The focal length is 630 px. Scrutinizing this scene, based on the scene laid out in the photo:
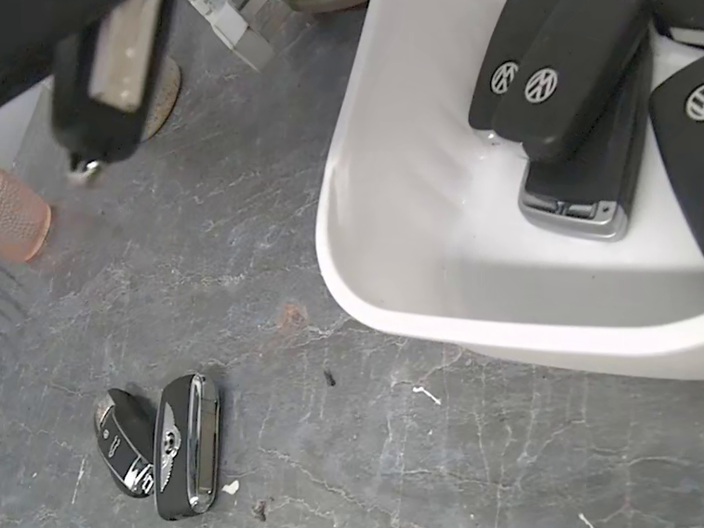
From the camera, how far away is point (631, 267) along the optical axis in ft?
0.658

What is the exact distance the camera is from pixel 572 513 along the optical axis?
0.182 meters

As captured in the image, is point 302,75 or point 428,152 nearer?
point 428,152

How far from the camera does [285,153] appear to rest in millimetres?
374

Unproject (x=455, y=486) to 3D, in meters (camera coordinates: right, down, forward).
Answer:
(0.038, 0.076, 0.215)

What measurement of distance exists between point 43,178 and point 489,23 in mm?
478

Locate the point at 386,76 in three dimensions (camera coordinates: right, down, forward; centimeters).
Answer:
(1.5, -6.0, 23.8)

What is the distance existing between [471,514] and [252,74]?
0.310m

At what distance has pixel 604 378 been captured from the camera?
0.193m

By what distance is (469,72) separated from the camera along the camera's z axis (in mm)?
266

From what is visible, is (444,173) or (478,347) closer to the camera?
(478,347)

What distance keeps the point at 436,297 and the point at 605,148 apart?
0.249 feet

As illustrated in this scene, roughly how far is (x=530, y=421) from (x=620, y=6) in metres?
0.133

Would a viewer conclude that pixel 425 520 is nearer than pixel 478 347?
No

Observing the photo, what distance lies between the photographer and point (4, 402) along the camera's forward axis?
1.678 ft

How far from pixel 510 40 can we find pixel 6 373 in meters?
0.455

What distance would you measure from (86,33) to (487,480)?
163 millimetres

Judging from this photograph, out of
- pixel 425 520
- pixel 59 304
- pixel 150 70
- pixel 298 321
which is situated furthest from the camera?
pixel 59 304

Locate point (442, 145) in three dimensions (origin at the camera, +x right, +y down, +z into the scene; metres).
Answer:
(0.038, -0.042, 0.256)

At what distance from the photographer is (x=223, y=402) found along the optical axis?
0.327 metres

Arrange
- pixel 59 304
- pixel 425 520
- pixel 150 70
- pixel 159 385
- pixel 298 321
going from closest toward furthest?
pixel 150 70, pixel 425 520, pixel 298 321, pixel 159 385, pixel 59 304

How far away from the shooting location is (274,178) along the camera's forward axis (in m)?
0.373

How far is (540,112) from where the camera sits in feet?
0.707
